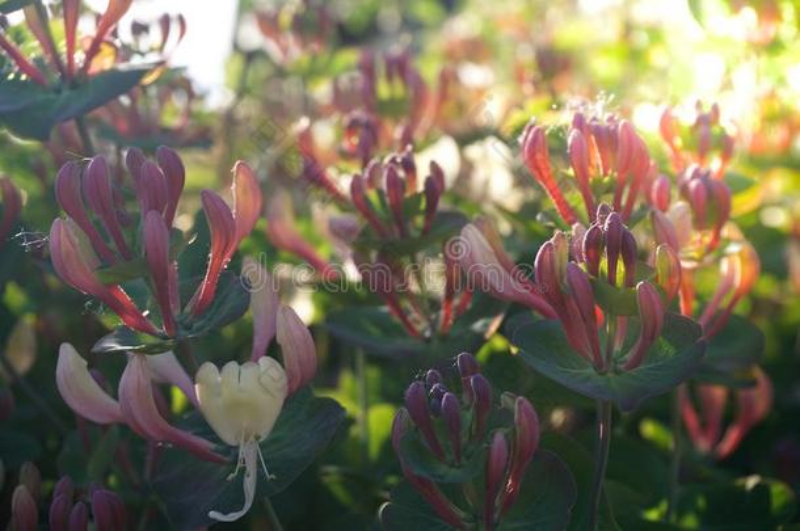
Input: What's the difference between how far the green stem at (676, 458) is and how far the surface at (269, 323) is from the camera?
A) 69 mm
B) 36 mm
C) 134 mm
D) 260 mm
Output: A
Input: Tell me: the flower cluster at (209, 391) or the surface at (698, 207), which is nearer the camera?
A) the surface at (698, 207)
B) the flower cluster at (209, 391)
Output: B
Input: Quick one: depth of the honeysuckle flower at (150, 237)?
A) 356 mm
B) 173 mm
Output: A
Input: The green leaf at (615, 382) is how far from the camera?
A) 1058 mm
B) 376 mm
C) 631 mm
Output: B
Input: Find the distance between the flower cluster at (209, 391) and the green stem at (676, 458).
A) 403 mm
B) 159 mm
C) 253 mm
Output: B
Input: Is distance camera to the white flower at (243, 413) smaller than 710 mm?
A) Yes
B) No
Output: A
